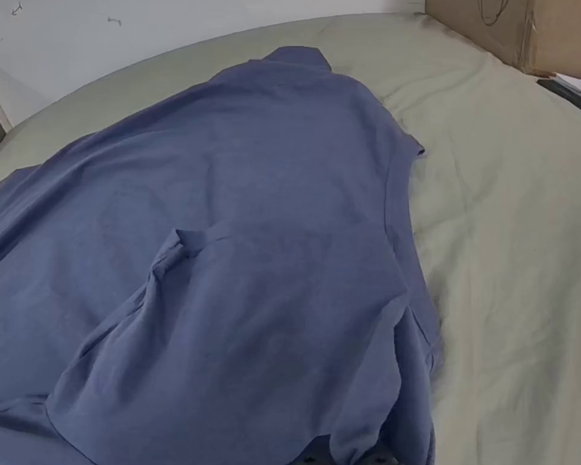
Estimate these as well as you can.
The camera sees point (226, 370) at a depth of 7in.
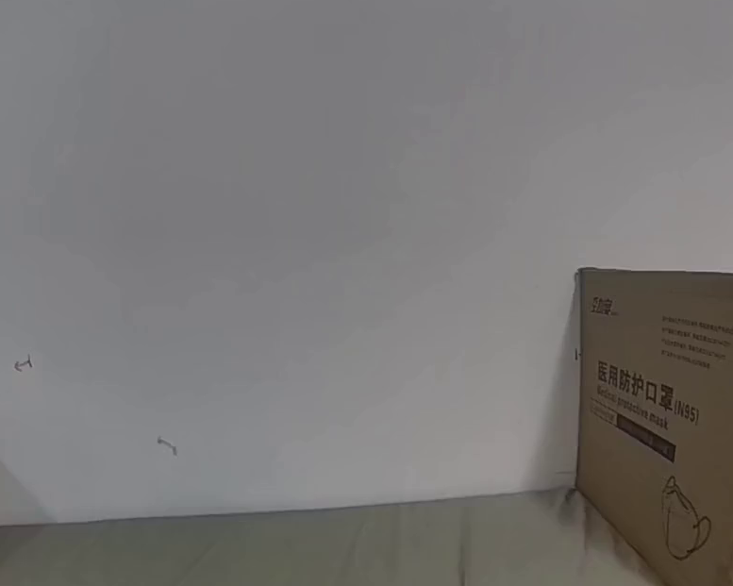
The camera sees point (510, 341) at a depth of 45in.
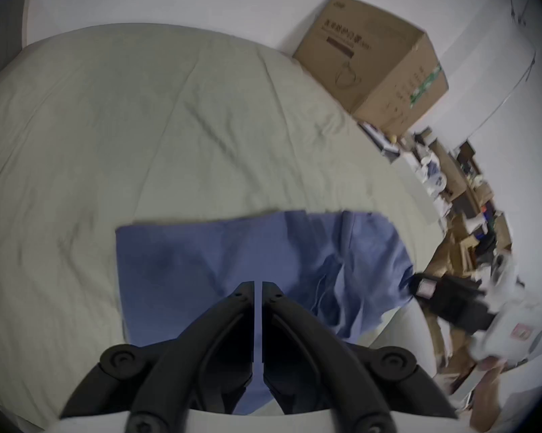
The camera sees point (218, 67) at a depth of 15in.
